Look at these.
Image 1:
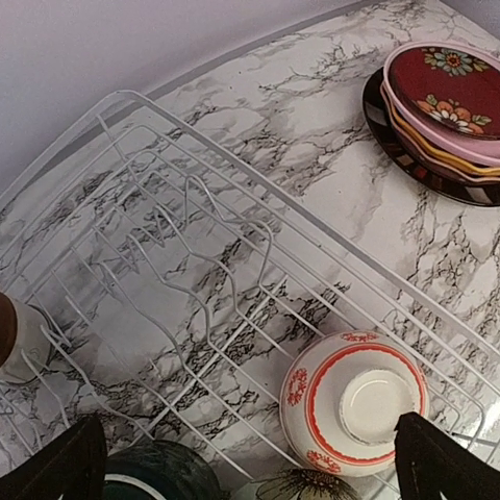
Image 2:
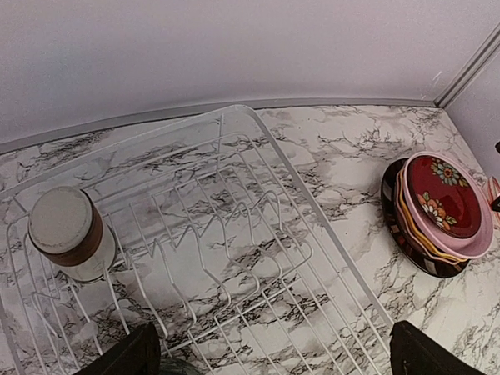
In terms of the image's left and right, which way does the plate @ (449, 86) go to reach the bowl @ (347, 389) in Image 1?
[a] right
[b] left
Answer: [b]
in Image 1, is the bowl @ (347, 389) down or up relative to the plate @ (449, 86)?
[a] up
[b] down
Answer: [b]
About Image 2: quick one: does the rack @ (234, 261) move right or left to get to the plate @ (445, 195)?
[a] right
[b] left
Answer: [a]
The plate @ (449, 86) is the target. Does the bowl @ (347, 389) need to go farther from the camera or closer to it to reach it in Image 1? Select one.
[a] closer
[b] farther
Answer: [b]
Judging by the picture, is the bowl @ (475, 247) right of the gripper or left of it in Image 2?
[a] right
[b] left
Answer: [a]
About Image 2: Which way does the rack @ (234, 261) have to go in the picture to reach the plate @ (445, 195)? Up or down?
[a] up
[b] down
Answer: [a]
